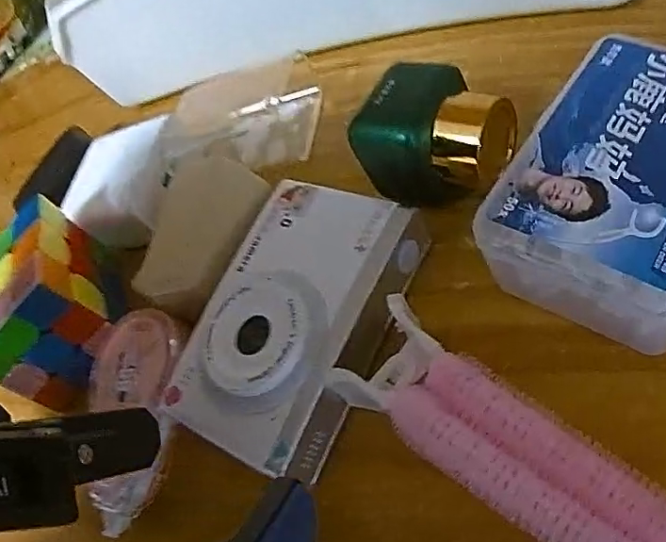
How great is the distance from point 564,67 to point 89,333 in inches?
8.22

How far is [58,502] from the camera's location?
4.76 inches

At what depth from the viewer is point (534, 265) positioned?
14.0 cm

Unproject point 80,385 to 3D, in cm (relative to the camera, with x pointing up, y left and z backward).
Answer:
(-4.3, 10.9, -22.7)

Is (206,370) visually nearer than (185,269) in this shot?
Yes

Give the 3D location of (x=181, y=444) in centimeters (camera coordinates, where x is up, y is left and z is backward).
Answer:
(-5.8, 5.6, -19.5)

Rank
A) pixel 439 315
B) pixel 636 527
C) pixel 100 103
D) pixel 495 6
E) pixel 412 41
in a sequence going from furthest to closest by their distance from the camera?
pixel 100 103 > pixel 412 41 > pixel 495 6 > pixel 439 315 > pixel 636 527

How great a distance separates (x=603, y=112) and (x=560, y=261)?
0.05 meters

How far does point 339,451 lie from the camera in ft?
0.55

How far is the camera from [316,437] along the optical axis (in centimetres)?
16.1

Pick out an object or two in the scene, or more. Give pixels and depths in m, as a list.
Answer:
- pink bristled hair-roller clip (549, 464): 0.118 m

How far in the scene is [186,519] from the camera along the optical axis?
18.0cm

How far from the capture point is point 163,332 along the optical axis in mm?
200

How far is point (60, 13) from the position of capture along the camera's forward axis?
10.10 inches

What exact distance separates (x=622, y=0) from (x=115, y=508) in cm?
27.4

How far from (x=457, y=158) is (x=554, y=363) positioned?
2.61 inches

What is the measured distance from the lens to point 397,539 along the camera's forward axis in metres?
0.15

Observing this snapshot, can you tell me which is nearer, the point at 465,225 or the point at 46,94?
the point at 465,225
